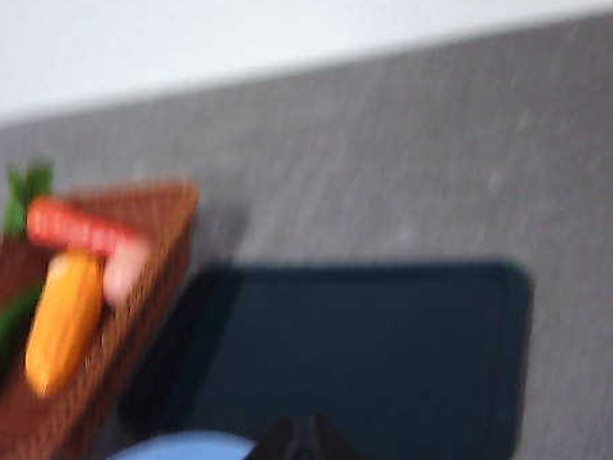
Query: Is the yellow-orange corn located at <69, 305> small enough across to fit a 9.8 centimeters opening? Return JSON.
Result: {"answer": true}
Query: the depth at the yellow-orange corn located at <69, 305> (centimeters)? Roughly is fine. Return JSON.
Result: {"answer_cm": 47}
